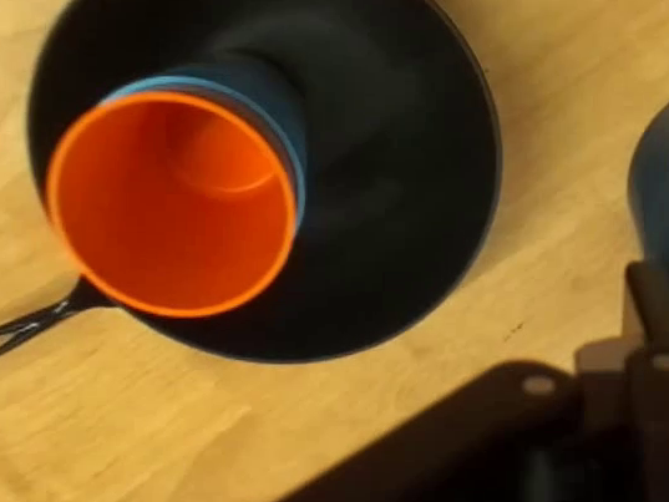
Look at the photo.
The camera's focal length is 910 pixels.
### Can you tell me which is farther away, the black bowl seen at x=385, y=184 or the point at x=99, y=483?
The point at x=99, y=483 is deeper.

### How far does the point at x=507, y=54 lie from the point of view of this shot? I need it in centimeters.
Around 38.1 cm.

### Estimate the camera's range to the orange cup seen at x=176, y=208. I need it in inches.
Somewhere near 14.8 in.

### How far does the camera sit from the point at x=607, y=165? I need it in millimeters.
Its depth is about 397 mm.

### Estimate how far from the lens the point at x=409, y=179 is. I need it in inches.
The depth is 15.8 in.

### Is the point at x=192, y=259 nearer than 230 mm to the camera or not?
nope

